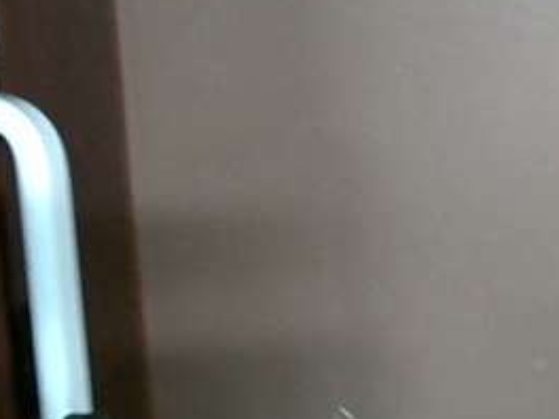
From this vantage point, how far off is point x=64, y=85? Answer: 12.0 in from the camera.
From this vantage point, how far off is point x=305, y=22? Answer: 13.7 in from the camera.
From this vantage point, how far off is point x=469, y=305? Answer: 13.9 in from the camera.
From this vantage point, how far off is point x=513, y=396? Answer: 14.0 in from the camera.
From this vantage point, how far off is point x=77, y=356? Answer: 8.5 in from the camera.
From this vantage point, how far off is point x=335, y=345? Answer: 14.4 in from the camera.
